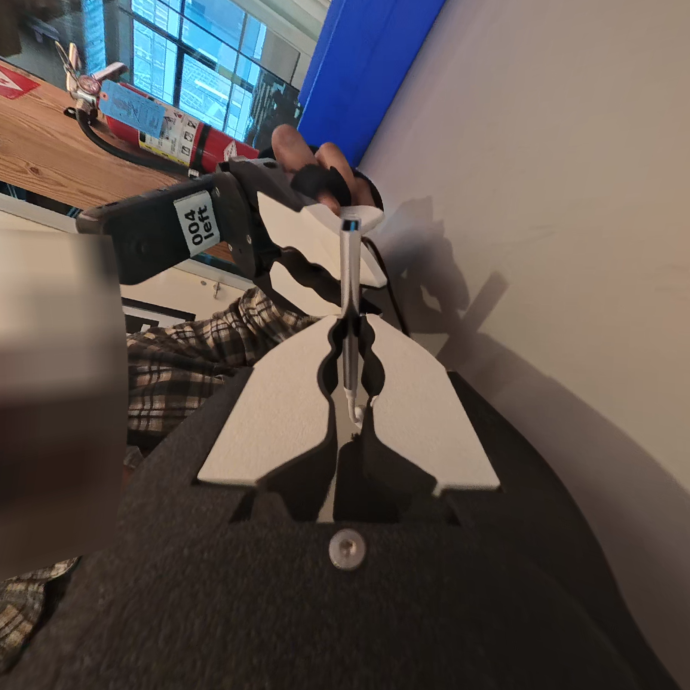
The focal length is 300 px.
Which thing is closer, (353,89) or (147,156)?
(353,89)

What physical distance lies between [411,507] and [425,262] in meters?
0.22

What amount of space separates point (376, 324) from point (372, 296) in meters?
0.20

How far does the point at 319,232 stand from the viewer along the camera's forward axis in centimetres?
15.0

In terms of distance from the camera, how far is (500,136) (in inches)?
8.05

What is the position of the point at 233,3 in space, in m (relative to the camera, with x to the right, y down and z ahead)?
(-1.275, -3.899, 3.412)

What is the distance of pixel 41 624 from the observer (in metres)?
0.26

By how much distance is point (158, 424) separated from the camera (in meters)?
0.40

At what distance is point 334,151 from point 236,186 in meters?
0.07

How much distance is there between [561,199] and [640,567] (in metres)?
0.16

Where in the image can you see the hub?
(349,262)

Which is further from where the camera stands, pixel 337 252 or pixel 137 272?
pixel 137 272

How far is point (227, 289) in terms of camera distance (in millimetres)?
2402

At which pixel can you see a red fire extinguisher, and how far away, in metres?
[177,138], 0.654 metres

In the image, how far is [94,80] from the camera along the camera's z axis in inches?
23.82

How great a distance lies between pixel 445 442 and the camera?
72 mm

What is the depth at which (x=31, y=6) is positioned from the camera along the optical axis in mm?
2563

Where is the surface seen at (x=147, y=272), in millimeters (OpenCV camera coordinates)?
(-128, -47, 196)

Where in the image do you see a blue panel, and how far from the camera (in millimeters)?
[360, 60], 367 millimeters

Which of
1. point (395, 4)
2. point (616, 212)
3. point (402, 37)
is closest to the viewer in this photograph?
point (616, 212)
